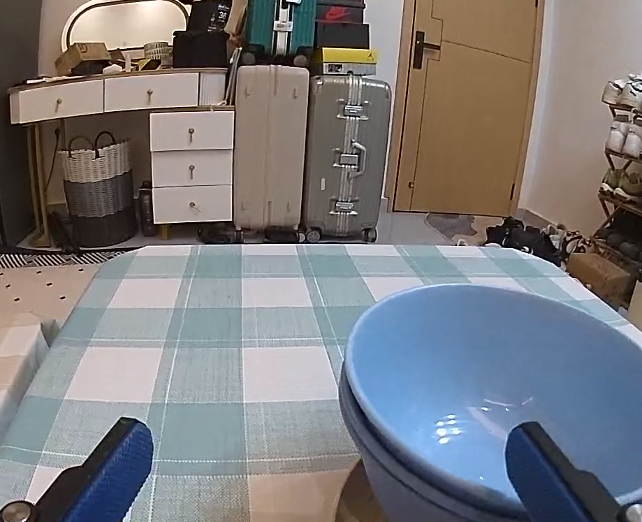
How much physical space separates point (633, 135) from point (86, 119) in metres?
2.522

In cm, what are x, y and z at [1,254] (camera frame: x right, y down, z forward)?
(-144.2, -6.2, 155.2)

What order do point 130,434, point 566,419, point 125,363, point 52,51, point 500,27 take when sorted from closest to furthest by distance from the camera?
point 130,434 < point 566,419 < point 125,363 < point 52,51 < point 500,27

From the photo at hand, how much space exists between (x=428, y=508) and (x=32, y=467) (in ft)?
0.842

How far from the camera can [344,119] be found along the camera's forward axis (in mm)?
1711

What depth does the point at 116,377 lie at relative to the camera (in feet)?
1.053

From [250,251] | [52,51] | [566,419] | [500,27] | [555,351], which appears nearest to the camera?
[566,419]

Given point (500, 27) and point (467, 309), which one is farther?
point (500, 27)

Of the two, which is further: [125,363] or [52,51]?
[52,51]

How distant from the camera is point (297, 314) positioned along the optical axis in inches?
17.50

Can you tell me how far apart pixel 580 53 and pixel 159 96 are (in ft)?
7.368

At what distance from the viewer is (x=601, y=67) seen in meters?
1.817

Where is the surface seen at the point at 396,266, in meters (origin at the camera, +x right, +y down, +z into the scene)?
(0.103, 0.007, 0.583)

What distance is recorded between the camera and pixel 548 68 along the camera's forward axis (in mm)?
2256

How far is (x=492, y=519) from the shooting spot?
10.5cm

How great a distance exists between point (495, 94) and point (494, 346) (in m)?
2.516

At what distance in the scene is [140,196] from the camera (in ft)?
5.838

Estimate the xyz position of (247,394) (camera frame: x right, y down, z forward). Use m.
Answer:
(-0.058, 0.103, 0.321)

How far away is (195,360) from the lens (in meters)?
0.355

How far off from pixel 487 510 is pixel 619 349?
0.488 ft

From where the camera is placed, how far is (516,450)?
0.309 feet

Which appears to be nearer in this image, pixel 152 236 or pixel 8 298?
pixel 8 298

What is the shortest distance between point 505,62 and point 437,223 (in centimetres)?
111.1
